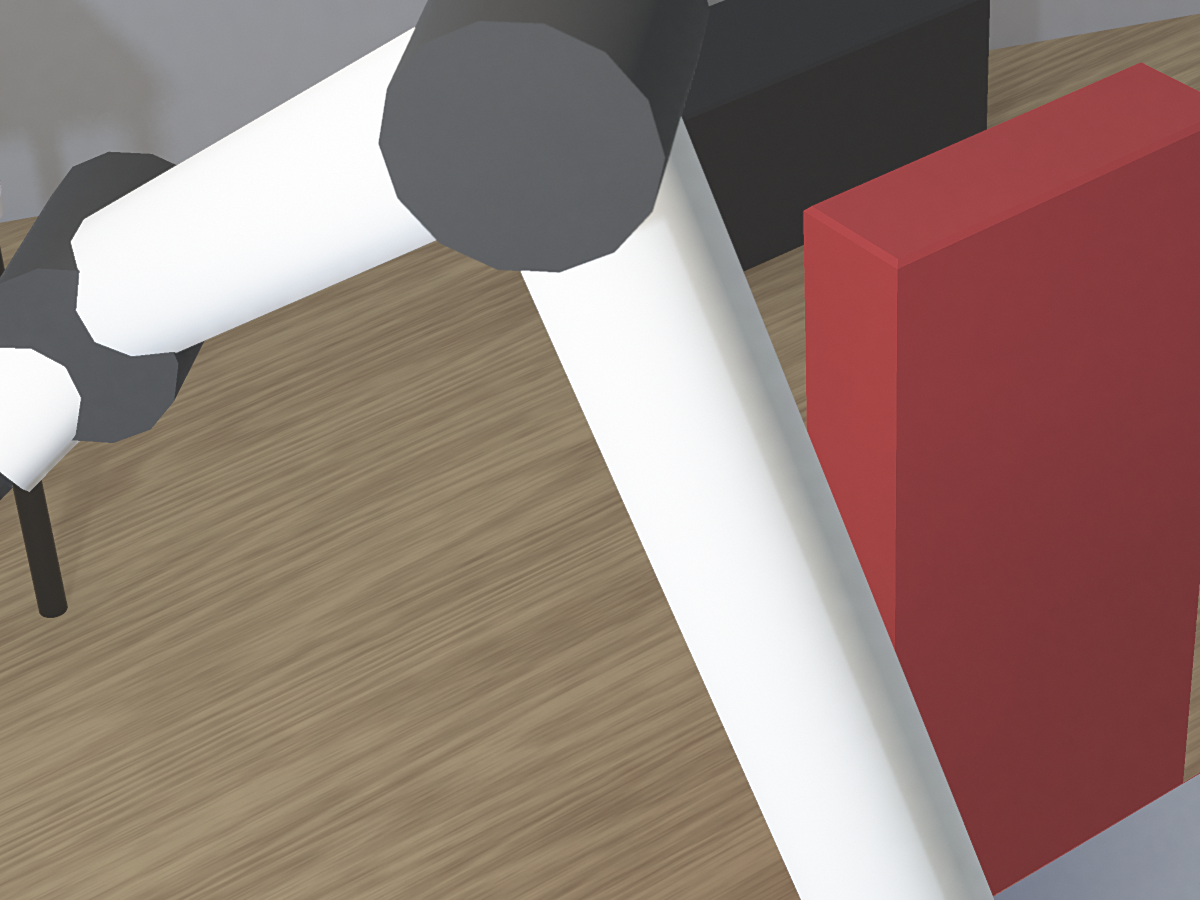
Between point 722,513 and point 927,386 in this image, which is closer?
point 722,513

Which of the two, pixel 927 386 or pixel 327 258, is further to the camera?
pixel 927 386

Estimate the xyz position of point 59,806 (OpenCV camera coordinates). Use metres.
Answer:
(-0.481, 0.318, 2.606)

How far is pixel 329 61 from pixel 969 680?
1.559m

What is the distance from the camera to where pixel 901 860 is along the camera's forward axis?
0.870 metres

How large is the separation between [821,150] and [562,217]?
2535 mm

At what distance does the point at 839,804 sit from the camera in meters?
0.856

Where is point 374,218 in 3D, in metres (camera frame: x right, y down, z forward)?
(-0.063, -0.065, 0.817)

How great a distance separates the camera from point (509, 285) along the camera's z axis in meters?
3.269

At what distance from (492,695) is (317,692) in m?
0.164

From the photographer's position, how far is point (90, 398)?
1.018m

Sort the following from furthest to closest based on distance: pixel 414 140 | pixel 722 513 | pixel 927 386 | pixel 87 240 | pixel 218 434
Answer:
pixel 218 434 → pixel 927 386 → pixel 87 240 → pixel 722 513 → pixel 414 140

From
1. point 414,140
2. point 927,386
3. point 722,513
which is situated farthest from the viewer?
point 927,386

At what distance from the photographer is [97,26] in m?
3.334

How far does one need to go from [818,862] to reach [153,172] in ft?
1.173

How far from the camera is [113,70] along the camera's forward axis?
3.369m

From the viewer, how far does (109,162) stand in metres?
1.045

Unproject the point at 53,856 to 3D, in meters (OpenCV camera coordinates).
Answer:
(-0.477, 0.355, 2.553)

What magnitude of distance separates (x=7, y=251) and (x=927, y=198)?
5.612 ft

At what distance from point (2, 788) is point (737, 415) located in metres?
1.953

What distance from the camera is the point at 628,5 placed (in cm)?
73.2

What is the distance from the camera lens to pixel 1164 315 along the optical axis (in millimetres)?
2069

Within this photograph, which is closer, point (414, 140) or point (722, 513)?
point (414, 140)
